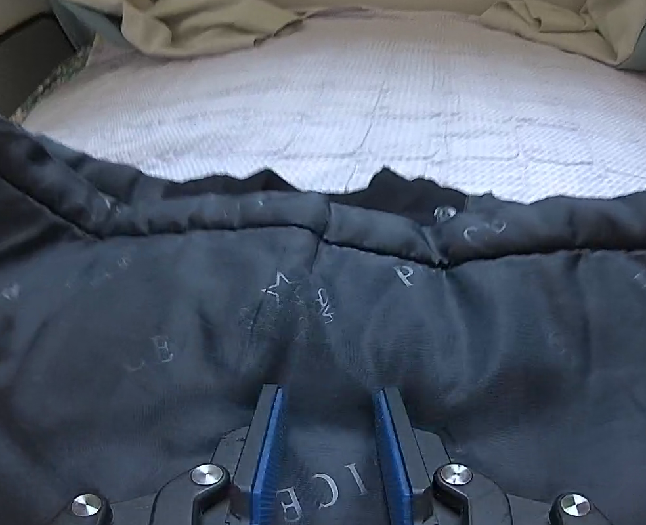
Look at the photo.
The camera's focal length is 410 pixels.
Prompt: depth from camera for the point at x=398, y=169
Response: about 34.3 cm

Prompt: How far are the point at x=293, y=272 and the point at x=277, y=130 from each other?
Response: about 30.4 cm

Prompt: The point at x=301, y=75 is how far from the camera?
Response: about 51.2 cm

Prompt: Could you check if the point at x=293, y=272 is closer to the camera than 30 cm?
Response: yes

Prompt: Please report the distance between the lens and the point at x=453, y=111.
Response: about 39.6 cm

